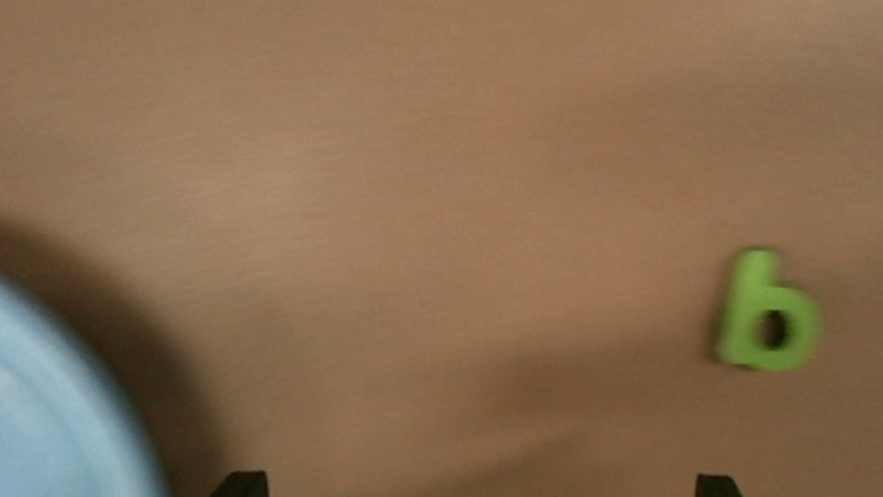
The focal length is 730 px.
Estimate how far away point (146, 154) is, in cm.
21.1
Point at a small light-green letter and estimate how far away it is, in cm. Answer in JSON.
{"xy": [758, 299], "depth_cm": 19.8}
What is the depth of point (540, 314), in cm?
21.0
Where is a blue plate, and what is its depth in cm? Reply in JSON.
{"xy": [45, 490], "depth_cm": 22.2}
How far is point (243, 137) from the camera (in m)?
0.208
